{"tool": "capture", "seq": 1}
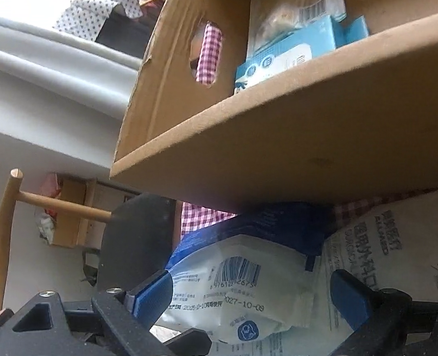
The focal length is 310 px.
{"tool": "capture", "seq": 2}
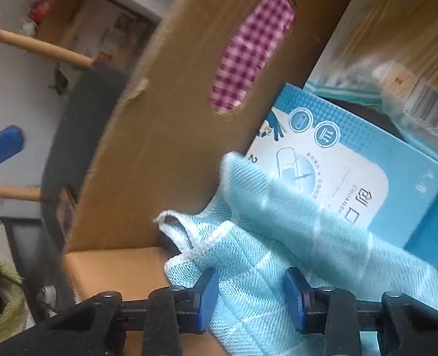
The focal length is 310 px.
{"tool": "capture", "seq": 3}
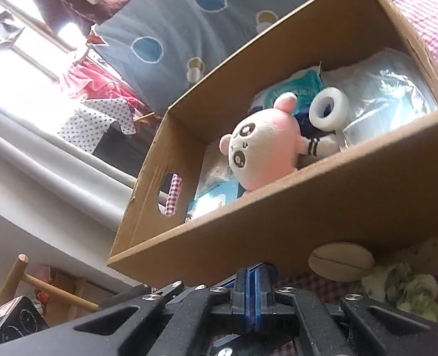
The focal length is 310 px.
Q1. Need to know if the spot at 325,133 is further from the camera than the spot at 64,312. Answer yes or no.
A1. No

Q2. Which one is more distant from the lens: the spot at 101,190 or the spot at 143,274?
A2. My answer is the spot at 101,190.

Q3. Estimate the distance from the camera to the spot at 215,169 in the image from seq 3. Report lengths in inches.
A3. 17.4 inches or so.

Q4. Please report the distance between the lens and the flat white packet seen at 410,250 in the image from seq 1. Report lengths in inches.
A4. Its depth is about 4.8 inches.

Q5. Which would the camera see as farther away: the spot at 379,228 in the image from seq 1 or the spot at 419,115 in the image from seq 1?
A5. The farther one is the spot at 379,228 in the image from seq 1.

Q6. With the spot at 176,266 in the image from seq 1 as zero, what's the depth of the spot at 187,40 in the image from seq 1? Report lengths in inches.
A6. 1.4 inches behind.

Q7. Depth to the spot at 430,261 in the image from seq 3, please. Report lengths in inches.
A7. It's 7.0 inches away.

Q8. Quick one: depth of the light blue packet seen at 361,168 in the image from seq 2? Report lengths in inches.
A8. Somewhere near 5.6 inches.

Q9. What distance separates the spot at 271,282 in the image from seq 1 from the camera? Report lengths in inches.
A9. I'd say 6.2 inches.

